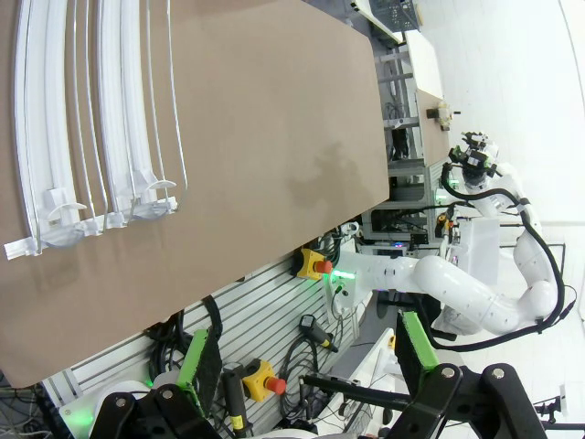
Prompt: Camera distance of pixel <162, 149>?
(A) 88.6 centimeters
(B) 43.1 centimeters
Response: B

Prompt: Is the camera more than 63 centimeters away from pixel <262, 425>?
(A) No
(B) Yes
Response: B

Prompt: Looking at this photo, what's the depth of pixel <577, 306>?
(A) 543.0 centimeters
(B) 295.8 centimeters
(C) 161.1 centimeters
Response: B

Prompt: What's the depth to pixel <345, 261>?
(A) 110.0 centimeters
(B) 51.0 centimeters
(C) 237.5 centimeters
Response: A

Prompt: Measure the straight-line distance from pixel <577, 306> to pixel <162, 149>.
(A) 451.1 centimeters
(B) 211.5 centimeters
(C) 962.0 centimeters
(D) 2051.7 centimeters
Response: A

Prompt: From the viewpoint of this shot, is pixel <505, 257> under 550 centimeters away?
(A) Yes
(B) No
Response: A

